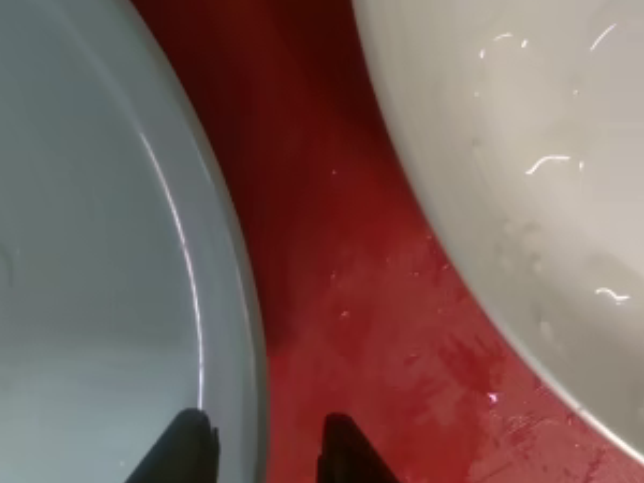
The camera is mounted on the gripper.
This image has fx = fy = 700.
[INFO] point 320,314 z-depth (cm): 11.6
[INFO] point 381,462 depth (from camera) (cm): 8.0
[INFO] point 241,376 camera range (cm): 10.6
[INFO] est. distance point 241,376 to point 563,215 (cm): 5.3
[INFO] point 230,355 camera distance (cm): 10.5
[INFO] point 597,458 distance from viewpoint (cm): 12.0
